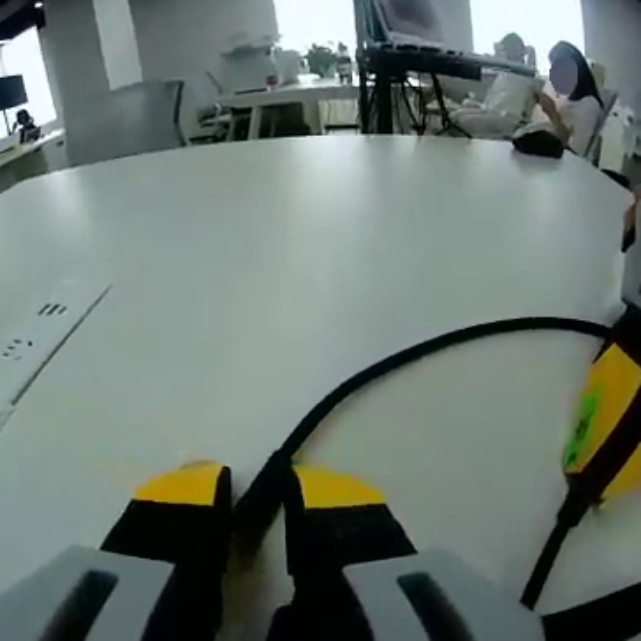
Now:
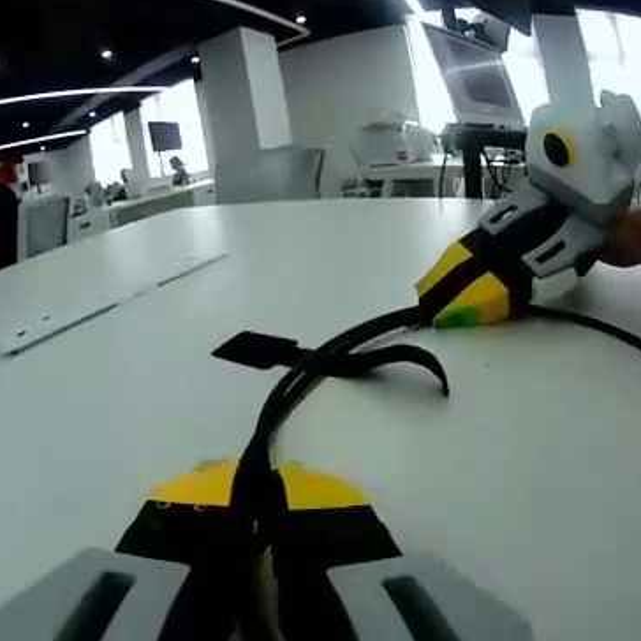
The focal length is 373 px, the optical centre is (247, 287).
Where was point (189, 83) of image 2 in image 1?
[32, 31]
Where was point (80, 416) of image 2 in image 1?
out of view
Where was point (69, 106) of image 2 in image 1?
out of view
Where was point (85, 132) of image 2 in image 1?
out of view
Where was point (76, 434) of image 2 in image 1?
out of view
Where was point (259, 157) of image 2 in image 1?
[112, 98]
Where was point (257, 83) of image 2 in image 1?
[105, 20]
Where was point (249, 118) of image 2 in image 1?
[97, 58]
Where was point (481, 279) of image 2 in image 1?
out of view
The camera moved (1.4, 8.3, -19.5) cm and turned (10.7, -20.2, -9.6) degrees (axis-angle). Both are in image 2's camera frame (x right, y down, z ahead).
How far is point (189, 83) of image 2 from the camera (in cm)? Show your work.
In image 1: (32, 31)
Lens distortion: too large to triangulate
Depth by eye ≈ 515.9 cm
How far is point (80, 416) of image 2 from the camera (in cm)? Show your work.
In image 1: out of view, so can't triangulate
Depth by eye ≈ 18.1 cm
